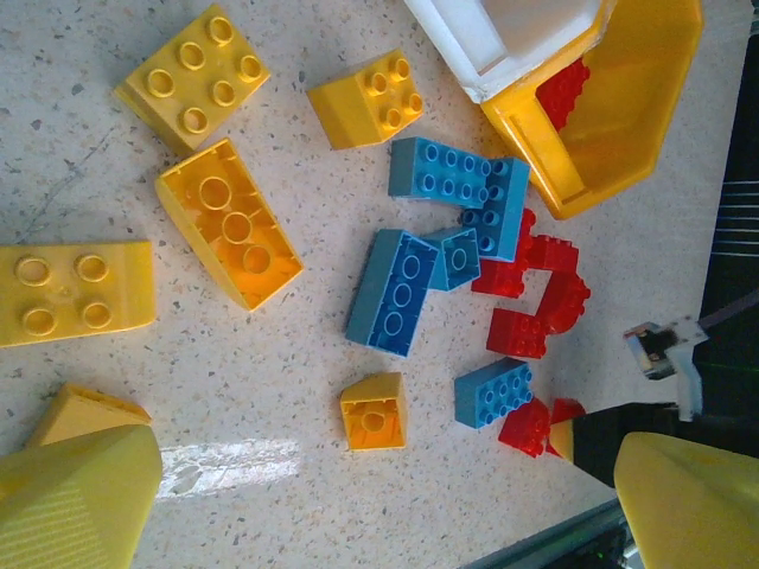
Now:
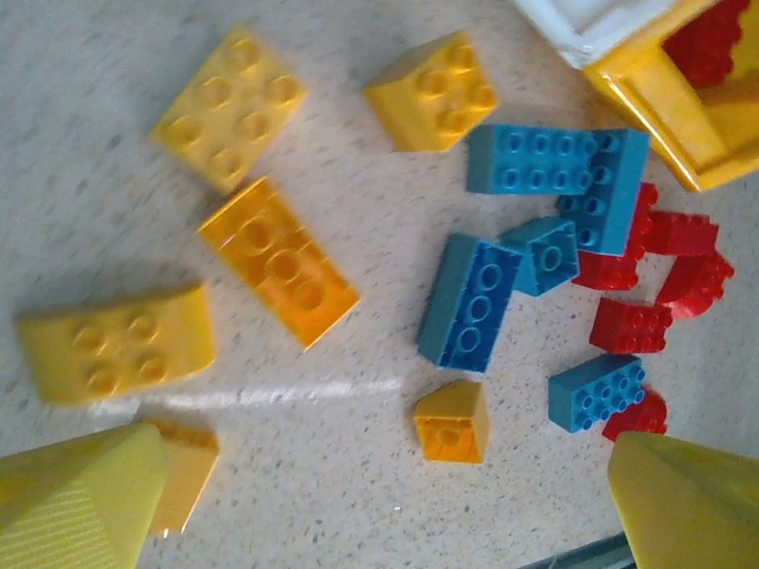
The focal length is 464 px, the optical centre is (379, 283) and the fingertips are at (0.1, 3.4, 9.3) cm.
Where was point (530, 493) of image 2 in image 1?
[440, 497]
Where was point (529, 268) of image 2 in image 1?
[442, 264]
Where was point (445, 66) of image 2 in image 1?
[386, 72]
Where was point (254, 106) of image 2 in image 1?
[224, 75]
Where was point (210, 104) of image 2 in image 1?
[185, 65]
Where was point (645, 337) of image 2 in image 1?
[531, 341]
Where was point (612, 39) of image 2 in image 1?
[503, 82]
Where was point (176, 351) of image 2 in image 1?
[120, 300]
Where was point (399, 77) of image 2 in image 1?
[346, 77]
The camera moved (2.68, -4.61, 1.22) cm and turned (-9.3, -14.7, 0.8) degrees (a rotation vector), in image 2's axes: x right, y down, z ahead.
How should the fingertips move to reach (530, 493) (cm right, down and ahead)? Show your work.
Match in image 1: (440, 497)
Lens distortion: small
With the camera's turn undone = (440, 497) rotated by (9.3, 14.7, -0.8) degrees = (563, 420)
Parallax in y = 420 - 493 = -73 px
Pixels from centre = 420 - 283 = 137 px
Depth = (focal length * move down - pixels from centre * move ahead) / parallax = (464 * (-4.61) - 137 * 1.22) / (-73) = (-2139.04 - 167.14) / (-73) = -2306.18 / (-73) = 31.6 cm
Right of the camera ~ 10.4 cm
Down from the camera ~ 14.5 cm
Offset = (right, down, depth) - fingertips = (10.4, 14.5, 31.6) - (0.1, 3.4, 9.3) = (10.3, 11.1, 22.3) cm
Between the fingers? no
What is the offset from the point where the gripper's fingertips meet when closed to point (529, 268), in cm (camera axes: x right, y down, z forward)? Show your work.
Match in image 1: (442, 264)
Lens distortion: small
With the camera's turn undone = (442, 264) rotated by (9.3, 14.7, -0.8) degrees = (573, 181)
Parallax in y = 181 - 268 = -87 px
Pixels from centre = 181 - 283 = -102 px
Depth = (focal length * move down - pixels from centre * move ahead) / parallax = (464 * (-4.61) - (-102) * 1.22) / (-87) = (-2139.04 - (-124.44)) / (-87) = -2014.6 / (-87) = 23.2 cm
Right of the camera = (x - centre x) * depth / focal length = (529 - 379) * 23.2 / 464 = 7.5 cm
Down from the camera = (y - centre y) * depth / focal length = (268 - 283) * 23.2 / 464 = -0.8 cm
Offset = (right, down, depth) - fingertips = (7.5, -0.8, 23.2) - (0.1, 3.4, 9.3) = (7.4, -4.2, 13.9) cm
Between the fingers? no
